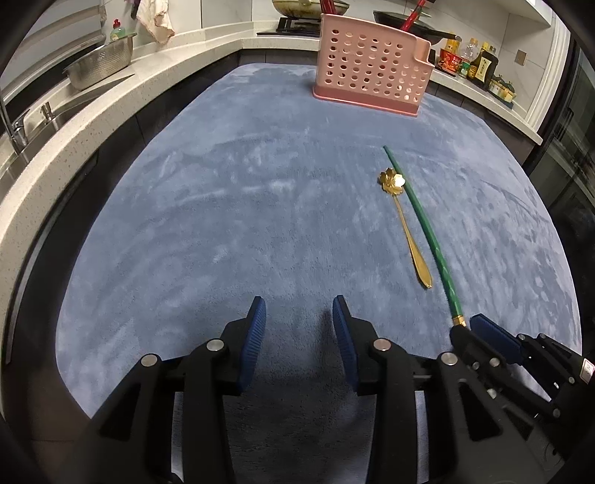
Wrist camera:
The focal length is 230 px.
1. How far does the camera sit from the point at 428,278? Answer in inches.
6.1 in.
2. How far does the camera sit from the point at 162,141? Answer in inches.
9.2 in.
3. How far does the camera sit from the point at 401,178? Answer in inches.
7.7 in.
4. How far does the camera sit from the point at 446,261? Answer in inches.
6.5 in.
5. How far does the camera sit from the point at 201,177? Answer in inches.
7.7 in.
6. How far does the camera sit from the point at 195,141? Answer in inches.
9.1 in.
